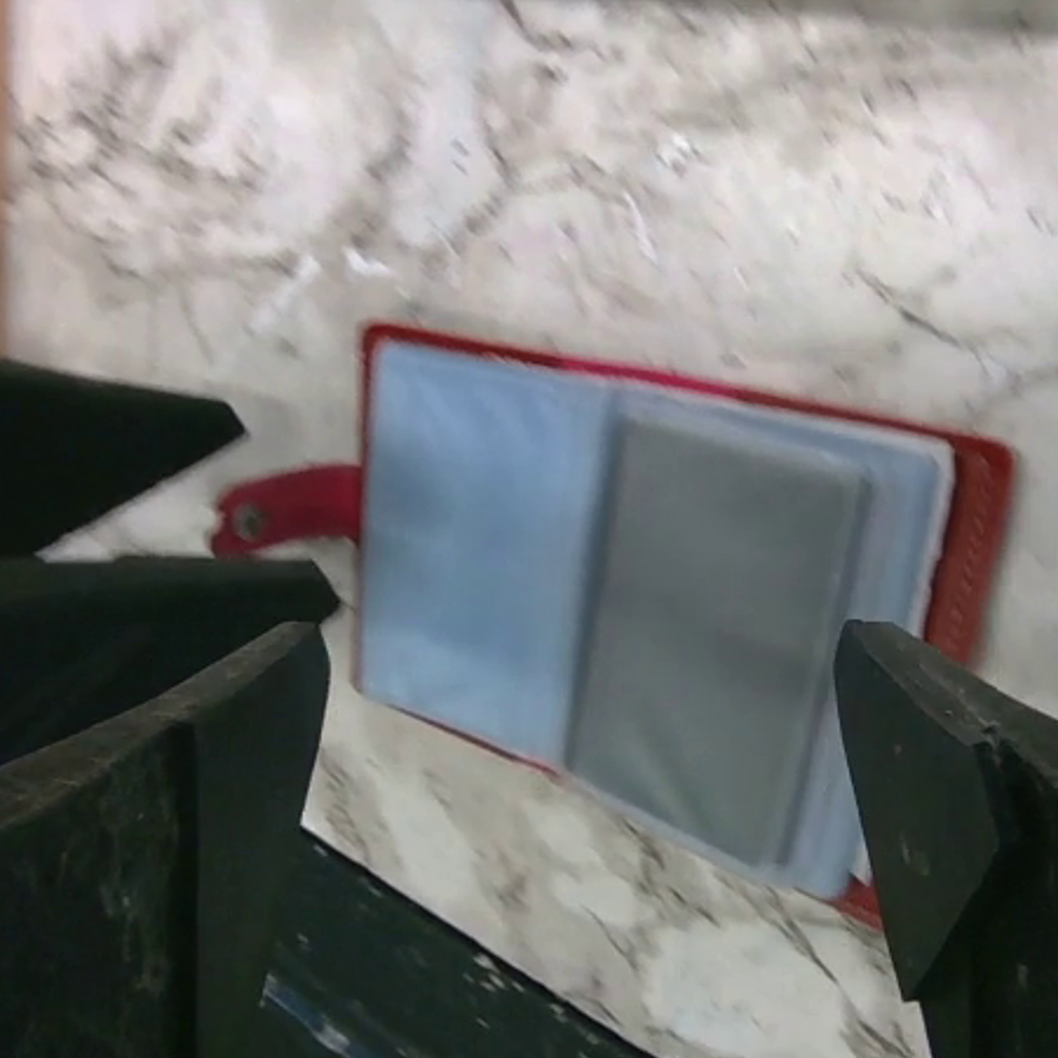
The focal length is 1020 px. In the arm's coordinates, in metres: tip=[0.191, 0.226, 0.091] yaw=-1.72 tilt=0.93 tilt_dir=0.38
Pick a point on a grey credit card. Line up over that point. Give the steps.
Grey credit card: pixel (735, 510)
Spot straight below the gripper: (777, 578)
Offset right in the picture: about -0.009 m
Offset up in the picture: about 0.014 m
Picture right, in the arm's axes = (cos(yaw), sin(yaw)) = (cos(-1.72), sin(-1.72)) = (-0.149, -0.989)
Picture up, in the arm's axes = (-sin(yaw), cos(yaw)) = (0.989, -0.149)
Move = offset right * picture right + offset up * picture up = -0.009 * (-0.149, -0.989) + 0.014 * (0.989, -0.149) = (0.015, 0.007) m
New position = tip + move = (0.191, 0.226) + (0.015, 0.007) = (0.206, 0.233) m
Length of the move = sqrt(0.015^2 + 0.007^2) = 0.017 m
Lined up before moving (within 0.02 m)? 0.017 < 0.02, so yes
